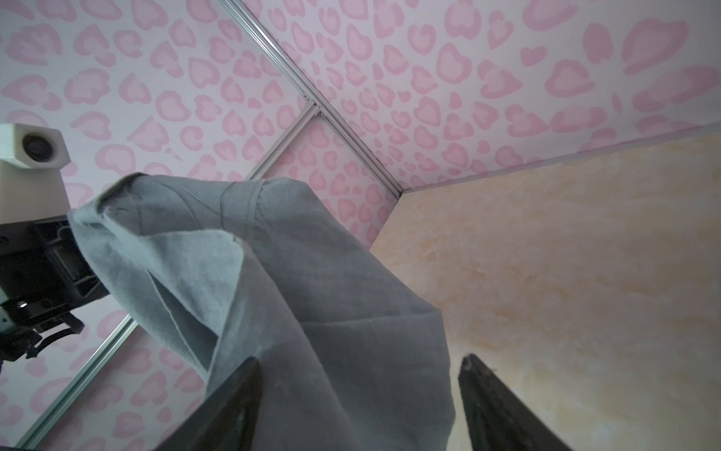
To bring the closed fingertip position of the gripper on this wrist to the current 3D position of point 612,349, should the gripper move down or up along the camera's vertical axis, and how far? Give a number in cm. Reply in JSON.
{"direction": "down", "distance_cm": 7.3}

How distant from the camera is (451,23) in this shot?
1.442ft

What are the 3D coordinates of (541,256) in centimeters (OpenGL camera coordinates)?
(28.3, -4.2, -39.1)

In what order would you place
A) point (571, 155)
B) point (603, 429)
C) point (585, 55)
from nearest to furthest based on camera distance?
point (603, 429) → point (585, 55) → point (571, 155)

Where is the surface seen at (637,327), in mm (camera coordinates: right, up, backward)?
(298, -100, -269)

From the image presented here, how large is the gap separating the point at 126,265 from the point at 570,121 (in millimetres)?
626

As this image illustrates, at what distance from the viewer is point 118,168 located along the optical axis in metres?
0.578

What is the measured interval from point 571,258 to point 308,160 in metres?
0.672

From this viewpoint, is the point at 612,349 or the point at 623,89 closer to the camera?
the point at 612,349

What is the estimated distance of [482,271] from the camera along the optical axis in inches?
17.71

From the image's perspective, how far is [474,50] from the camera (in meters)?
0.450

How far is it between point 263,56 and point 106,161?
18.09 inches

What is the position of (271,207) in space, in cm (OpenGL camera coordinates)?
(-6.1, 1.3, -17.7)

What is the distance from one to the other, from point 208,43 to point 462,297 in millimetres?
835

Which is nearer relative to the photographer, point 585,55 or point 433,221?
point 585,55

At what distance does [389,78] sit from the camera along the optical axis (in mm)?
594

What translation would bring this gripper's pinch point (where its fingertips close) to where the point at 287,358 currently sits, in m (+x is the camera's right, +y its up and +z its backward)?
(-0.026, 0.004, -0.001)

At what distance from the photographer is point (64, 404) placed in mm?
506

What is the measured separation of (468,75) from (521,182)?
0.225 metres

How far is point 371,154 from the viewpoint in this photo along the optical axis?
86.0 cm

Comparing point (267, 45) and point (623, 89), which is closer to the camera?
point (623, 89)

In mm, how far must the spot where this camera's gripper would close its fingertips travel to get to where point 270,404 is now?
32

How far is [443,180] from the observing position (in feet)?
2.473

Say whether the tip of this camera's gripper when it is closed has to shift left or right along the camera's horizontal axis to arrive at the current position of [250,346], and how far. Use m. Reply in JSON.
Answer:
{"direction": "left", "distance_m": 0.039}

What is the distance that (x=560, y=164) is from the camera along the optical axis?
1.533 feet

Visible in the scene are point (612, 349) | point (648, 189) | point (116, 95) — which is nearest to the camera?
point (612, 349)

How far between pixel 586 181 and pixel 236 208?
20.38 inches
